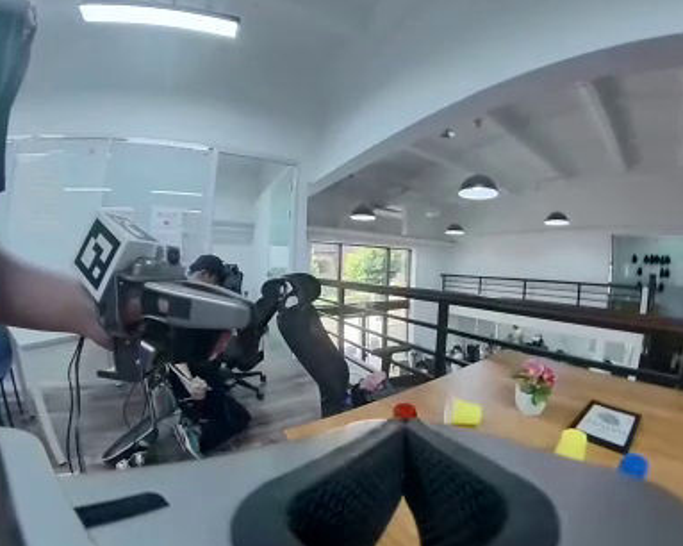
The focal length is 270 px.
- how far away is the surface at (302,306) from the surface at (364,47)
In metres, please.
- ~2.70 metres
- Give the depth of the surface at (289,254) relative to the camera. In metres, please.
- ~3.22 metres
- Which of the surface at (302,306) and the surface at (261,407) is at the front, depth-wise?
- the surface at (302,306)
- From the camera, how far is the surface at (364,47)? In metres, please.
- ~2.34 metres
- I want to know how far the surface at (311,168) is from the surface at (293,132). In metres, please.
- ~0.46 metres
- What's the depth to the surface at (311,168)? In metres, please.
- ~3.14 metres
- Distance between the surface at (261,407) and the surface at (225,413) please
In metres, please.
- ~0.48 metres
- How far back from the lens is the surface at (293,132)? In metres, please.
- ~2.99 metres
